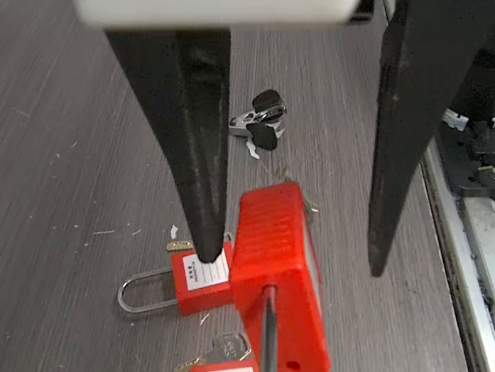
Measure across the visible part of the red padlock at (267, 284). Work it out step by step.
Actual span ≈ 2.2 cm
Edges: (231, 290), (317, 277)
Span in pixels = √((317 − 231)² + (290 − 277)²) = 87 px
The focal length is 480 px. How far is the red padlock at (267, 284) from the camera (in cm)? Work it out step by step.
Depth = focal length × actual span ÷ span in pixels = 480 × 2.2 ÷ 87 = 12.1 cm
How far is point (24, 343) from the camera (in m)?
0.329
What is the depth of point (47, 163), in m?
0.437
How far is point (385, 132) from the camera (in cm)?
12.1
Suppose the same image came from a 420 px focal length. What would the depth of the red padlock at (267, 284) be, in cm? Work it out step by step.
Depth = focal length × actual span ÷ span in pixels = 420 × 2.2 ÷ 87 = 10.6 cm
